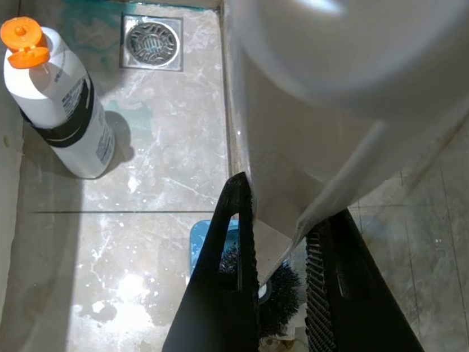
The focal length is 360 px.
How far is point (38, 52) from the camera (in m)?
0.282
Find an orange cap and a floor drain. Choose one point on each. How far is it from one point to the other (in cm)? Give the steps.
Orange cap: pixel (22, 35), depth ≈ 29.1 cm
Floor drain: pixel (151, 40), depth ≈ 60.2 cm
Offset in the image plane ≈ 13.5 cm
Depth offset = 60.2 − 29.1 = 31.1 cm
Distance = √(offset in the image plane² + depth offset²) = √(13.5² + 31.1²) = 33.9 cm
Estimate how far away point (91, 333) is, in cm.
48.8
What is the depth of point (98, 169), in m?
0.514
